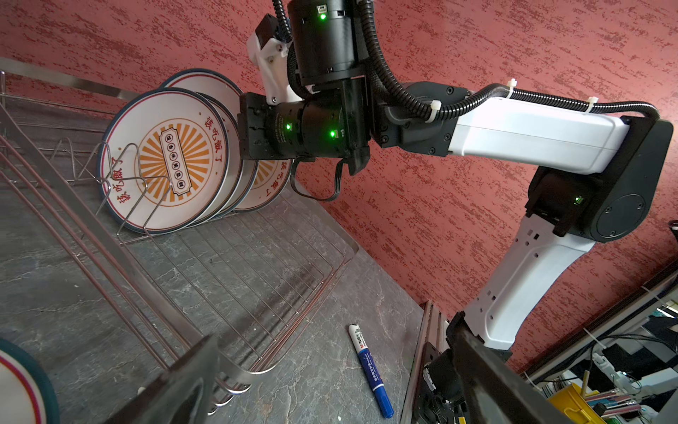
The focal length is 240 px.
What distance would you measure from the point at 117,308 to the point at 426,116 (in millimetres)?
333

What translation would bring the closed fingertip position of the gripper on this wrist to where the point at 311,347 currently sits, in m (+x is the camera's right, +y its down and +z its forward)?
(-0.035, 0.138, 0.258)

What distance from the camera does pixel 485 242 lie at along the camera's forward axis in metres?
0.68

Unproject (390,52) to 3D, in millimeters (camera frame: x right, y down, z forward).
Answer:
(170, -468, 754)

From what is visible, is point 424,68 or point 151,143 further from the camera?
point 424,68

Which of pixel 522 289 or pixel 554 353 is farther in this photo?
pixel 554 353

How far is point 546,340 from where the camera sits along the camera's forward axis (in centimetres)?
63.8

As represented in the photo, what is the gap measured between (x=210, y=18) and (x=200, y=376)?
0.64 m

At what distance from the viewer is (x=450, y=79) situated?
0.69 metres

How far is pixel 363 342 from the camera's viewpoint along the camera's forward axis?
400mm

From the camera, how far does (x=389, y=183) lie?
77.9cm

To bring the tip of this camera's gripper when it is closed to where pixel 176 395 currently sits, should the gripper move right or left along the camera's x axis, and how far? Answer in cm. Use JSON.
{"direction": "left", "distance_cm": 4.7}

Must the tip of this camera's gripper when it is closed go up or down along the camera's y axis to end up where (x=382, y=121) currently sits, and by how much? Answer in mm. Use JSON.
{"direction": "up", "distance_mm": 123}

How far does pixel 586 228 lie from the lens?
9.96 inches

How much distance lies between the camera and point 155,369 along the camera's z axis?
22.5 centimetres

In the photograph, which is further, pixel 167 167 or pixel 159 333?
pixel 167 167

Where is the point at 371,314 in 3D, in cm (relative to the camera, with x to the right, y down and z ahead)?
(7.4, 20.6, 50.6)

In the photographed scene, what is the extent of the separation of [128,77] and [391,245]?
0.76m

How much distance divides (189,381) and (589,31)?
91.4cm

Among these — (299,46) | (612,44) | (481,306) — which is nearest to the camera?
(299,46)

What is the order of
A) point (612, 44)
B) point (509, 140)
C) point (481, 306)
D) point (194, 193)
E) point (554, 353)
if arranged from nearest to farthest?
1. point (509, 140)
2. point (194, 193)
3. point (481, 306)
4. point (612, 44)
5. point (554, 353)

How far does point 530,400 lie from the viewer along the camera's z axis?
62mm

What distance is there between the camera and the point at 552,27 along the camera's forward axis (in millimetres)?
584

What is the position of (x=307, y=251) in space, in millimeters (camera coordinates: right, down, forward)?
(-64, 86, 539)

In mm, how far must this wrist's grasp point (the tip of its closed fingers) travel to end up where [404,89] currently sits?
184

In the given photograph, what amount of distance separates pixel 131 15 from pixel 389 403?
28.75 inches

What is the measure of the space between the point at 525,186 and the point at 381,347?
54.3 centimetres
